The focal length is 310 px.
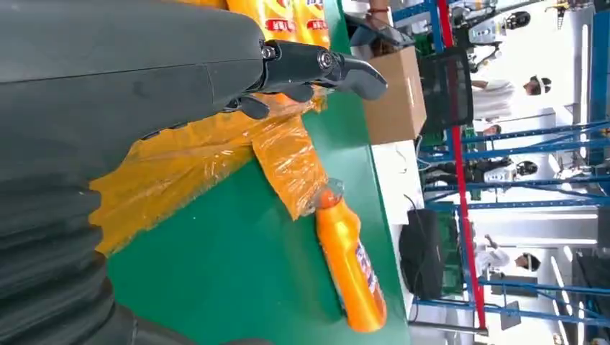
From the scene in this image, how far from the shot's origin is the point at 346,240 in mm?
472
